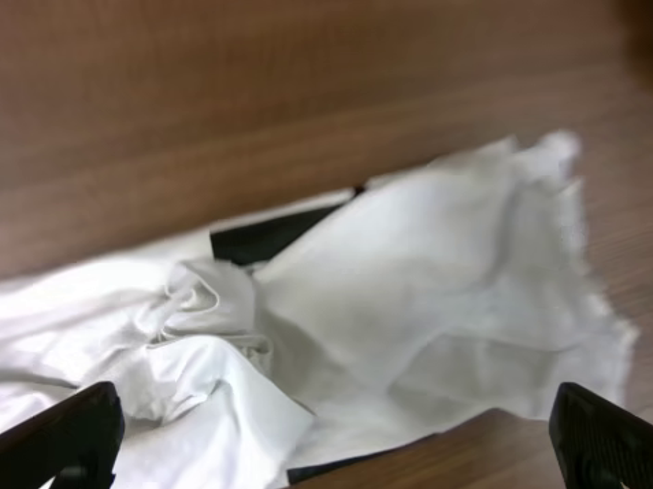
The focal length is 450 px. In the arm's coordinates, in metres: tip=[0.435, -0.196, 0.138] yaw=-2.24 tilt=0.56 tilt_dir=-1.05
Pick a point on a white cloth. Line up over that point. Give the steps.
White cloth: at (426, 314)
Spot straight below the gripper: (276, 325)
Offset right in the image: about 0.084 m
Offset up in the image: about 0.005 m
Image right, in the arm's axes = (cos(yaw), sin(yaw)) = (cos(-2.24), sin(-2.24)) = (-0.620, -0.784)
Image up, in the arm's axes = (-sin(yaw), cos(yaw)) = (0.784, -0.620)
Move = offset right * image right + offset up * image up = 0.084 * (-0.620, -0.784) + 0.005 * (0.784, -0.620) = (-0.048, -0.069) m
New position = tip + move = (0.435, -0.196) + (-0.048, -0.069) = (0.387, -0.265) m
Distance to move = sqrt((-0.048)^2 + (-0.069)^2) = 0.084 m
Lined up before moving (within 0.02 m)? 0.084 >= 0.02, so no
